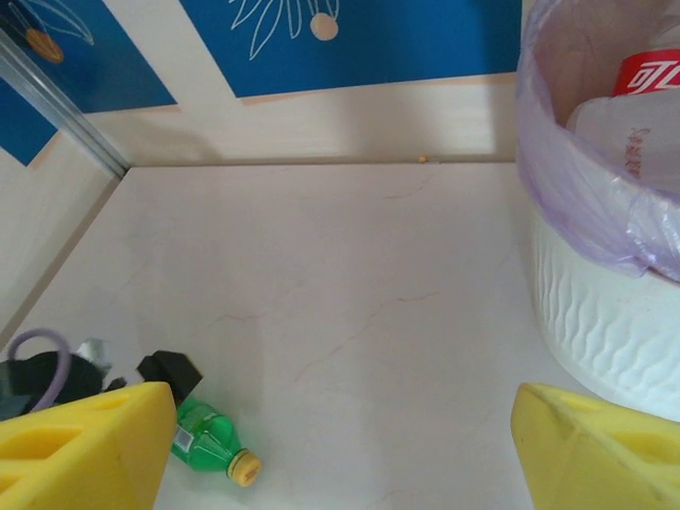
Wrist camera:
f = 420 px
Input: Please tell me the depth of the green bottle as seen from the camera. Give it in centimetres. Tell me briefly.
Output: 43.5 cm.
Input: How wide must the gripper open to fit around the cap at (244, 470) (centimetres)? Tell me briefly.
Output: 3.3 cm wide.
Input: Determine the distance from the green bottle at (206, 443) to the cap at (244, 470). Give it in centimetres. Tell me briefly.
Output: 5.0 cm or so.
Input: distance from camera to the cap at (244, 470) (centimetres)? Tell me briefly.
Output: That's 42.2 cm.
